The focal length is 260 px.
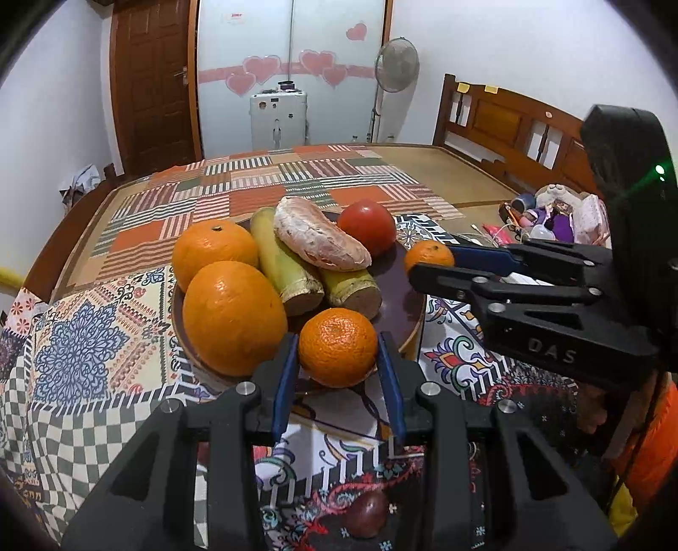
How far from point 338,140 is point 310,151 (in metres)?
1.069

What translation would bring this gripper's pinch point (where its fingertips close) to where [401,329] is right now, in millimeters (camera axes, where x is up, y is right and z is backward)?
(-2, 40, -31)

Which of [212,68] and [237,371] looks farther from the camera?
[212,68]

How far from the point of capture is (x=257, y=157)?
104.9 cm

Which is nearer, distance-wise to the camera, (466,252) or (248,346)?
(248,346)

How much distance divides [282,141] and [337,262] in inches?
65.24

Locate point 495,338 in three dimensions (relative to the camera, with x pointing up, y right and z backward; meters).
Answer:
(-0.024, 0.058, -0.083)

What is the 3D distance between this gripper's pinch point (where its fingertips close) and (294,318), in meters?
0.057

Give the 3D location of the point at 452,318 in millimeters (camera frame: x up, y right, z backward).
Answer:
(-38, 93, -199)

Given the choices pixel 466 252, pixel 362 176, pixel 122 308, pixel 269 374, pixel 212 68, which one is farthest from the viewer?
pixel 212 68

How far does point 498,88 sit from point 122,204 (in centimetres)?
182.4

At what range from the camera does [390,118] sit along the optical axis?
182.3 centimetres

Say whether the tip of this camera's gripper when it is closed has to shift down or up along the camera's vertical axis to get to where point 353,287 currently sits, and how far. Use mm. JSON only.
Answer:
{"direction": "up", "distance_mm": 26}

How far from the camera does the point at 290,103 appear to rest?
1.359 m

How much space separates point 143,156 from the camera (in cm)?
182.7

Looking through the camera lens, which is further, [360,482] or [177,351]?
[177,351]

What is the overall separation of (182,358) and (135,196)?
0.998 metres

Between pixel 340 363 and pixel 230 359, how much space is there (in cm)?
5.4

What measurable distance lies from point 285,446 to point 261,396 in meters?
0.072

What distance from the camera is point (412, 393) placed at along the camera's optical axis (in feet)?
0.251

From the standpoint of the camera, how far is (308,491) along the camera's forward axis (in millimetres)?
101

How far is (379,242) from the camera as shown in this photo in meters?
0.207

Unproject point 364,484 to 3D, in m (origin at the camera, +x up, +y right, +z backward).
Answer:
(-0.112, 0.013, -0.104)

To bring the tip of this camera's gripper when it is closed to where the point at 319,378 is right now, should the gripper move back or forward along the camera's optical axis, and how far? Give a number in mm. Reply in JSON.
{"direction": "back", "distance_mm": 26}

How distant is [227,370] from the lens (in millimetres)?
117

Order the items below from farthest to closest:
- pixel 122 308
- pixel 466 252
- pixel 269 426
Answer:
pixel 122 308
pixel 466 252
pixel 269 426

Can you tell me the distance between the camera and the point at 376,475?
109 mm
